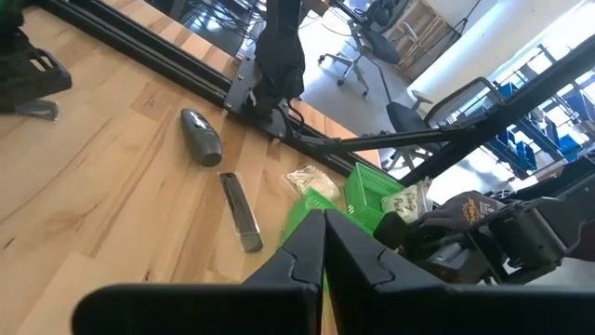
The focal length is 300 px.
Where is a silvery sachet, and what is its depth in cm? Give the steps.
Pixel: (240, 211)
Edge pixels: (228, 172), (255, 252)
Size in pixels = sqrt((255 - 228)^2 + (252 - 172)^2) = 84 px
Physical size ≈ 12.8 cm
Distance = focal length * physical size / size in pixels = 300 * 12.8 / 84 = 45.7 cm
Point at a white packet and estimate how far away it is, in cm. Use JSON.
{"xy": [306, 180], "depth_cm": 55.2}
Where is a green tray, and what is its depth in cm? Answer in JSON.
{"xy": [372, 191], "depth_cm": 64.2}
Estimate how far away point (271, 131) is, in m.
0.55
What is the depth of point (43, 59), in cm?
27.4
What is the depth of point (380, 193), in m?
0.65
